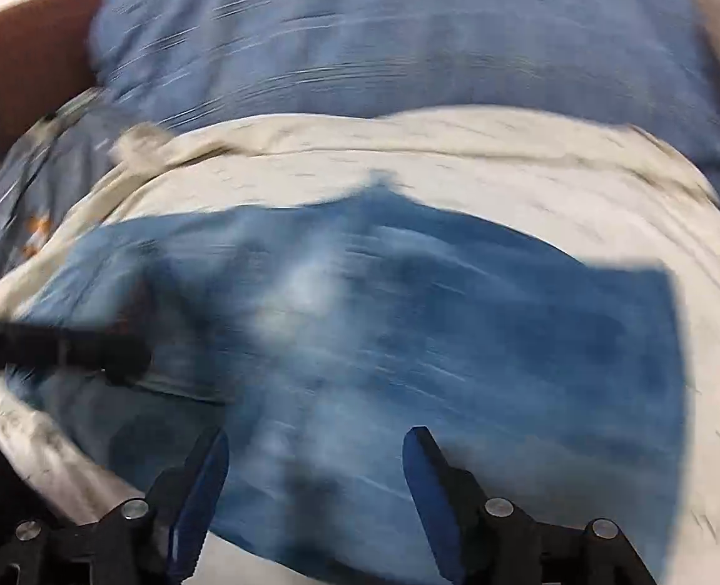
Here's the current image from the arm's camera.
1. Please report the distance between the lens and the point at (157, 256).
230 millimeters.
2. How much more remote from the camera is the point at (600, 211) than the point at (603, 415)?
118 millimeters.
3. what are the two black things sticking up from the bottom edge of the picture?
gripper fingers
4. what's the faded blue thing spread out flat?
a denim garment, like jeans
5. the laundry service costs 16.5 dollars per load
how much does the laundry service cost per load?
it costs 16.5 dollars per load.
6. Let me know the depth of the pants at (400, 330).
177 millimeters.
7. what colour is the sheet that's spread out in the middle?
the sheet is cream.
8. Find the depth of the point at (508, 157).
347 millimeters.
